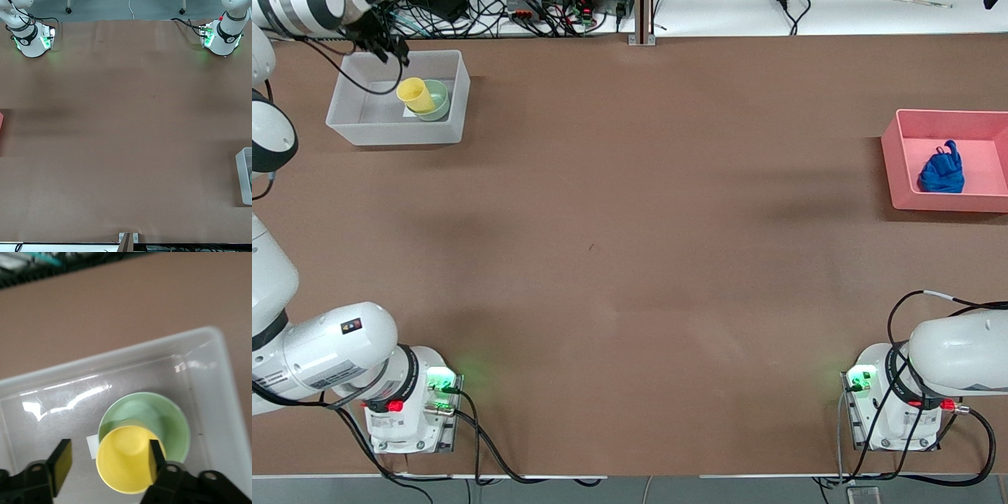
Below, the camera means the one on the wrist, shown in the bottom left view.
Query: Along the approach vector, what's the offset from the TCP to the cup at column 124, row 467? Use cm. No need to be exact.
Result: 10 cm
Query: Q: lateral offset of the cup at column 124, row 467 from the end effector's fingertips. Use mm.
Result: Right by 12 mm
